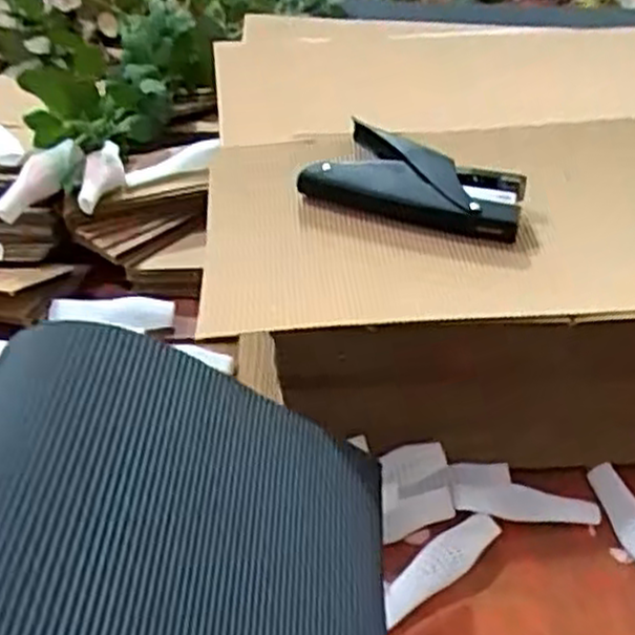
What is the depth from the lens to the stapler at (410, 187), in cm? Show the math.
Edge pixels: (299, 172), (518, 229)
Real size across the line of sight ≈ 16.0 cm
Size in pixels = √((518 - 299)² + (229 - 172)²) = 226 px
Focal length ≈ 800 px
Distance = focal length × real size / size in pixels = 800 × 16.0 / 226 = 56.6 cm
